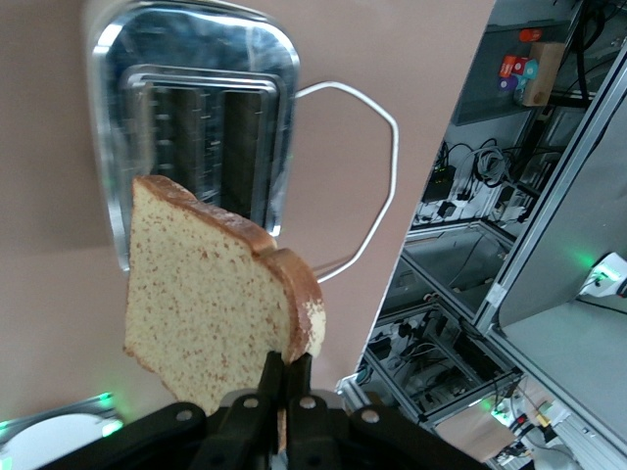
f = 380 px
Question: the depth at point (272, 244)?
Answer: Roughly 0.159 meters.

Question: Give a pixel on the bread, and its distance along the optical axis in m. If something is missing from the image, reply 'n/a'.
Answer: (211, 305), 0.172 meters

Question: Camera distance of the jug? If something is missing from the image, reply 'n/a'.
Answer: n/a

